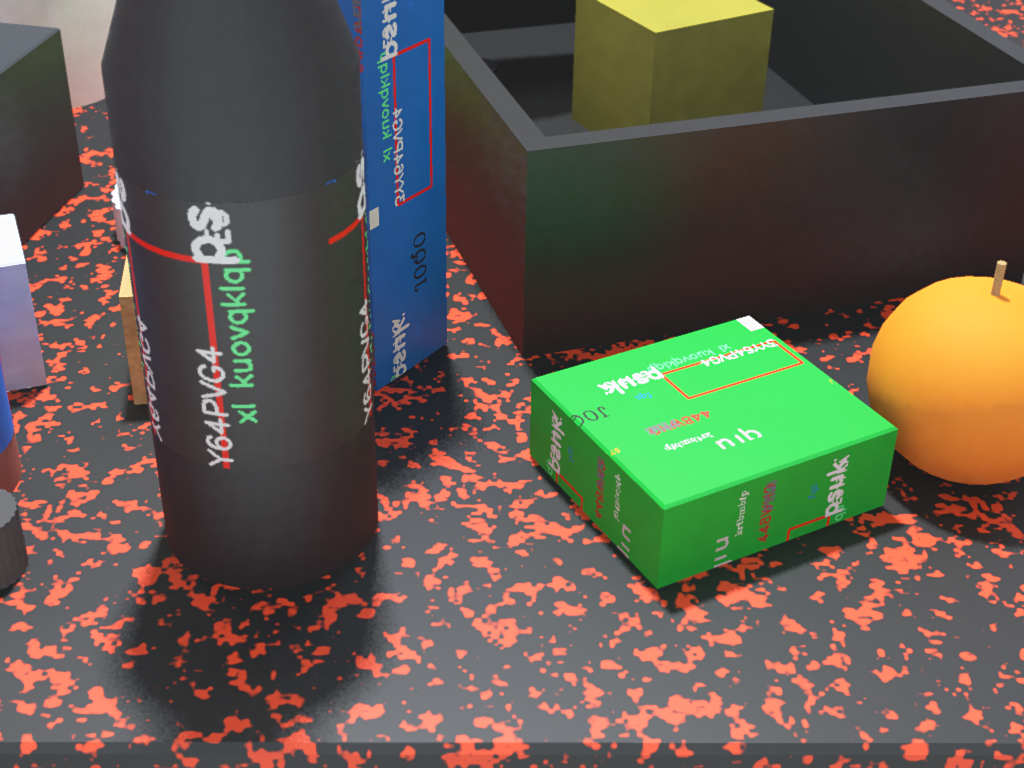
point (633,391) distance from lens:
43.9 centimeters
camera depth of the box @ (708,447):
41.7 centimeters
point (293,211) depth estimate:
35.1 centimeters
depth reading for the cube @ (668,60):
60.4 centimeters
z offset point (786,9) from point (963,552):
27.1 centimeters
